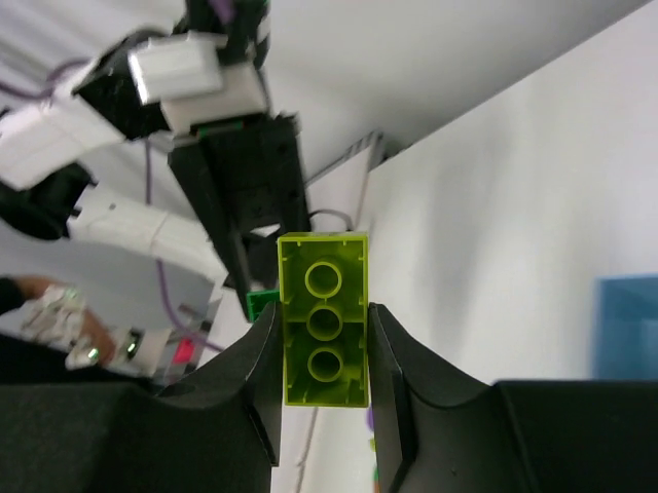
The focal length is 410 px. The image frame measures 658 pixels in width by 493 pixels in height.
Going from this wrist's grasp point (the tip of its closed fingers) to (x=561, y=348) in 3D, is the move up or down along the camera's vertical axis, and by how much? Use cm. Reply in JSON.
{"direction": "down", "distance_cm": 5.6}

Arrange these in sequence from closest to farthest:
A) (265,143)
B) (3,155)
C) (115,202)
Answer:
(265,143)
(3,155)
(115,202)

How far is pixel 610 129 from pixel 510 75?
27.6cm

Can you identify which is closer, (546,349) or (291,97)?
(546,349)

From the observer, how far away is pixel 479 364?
14.58 inches

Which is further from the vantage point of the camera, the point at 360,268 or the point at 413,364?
the point at 360,268

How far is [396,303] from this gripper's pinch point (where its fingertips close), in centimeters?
36.2

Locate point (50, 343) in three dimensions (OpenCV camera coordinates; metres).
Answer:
(-0.748, 0.241, 1.047)

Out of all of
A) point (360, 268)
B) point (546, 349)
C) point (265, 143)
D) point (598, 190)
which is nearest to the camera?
point (360, 268)

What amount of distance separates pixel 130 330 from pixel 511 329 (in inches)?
44.75

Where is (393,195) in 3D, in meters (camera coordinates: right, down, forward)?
(0.086, -0.085, 0.618)

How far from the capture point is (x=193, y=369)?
3.094ft

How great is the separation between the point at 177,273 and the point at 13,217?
119.2cm

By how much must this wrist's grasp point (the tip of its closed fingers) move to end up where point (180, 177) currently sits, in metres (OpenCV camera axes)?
(-0.092, -0.067, 0.095)

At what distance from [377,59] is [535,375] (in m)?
0.519

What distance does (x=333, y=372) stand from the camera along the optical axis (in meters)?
0.131

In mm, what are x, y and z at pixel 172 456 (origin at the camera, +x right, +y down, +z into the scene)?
(-12, 16, 30)

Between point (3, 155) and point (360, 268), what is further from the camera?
point (3, 155)

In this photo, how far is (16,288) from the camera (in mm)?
929

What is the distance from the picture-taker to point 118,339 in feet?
3.769

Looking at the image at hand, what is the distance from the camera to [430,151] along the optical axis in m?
0.590

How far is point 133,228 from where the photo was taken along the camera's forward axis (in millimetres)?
486

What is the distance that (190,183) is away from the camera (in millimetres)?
247

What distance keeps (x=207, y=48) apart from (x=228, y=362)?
174mm

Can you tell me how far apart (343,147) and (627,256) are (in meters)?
0.605

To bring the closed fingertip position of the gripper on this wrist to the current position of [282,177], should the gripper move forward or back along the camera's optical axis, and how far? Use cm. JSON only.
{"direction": "forward", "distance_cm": 10.9}

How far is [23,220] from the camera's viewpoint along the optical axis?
44.4 centimetres
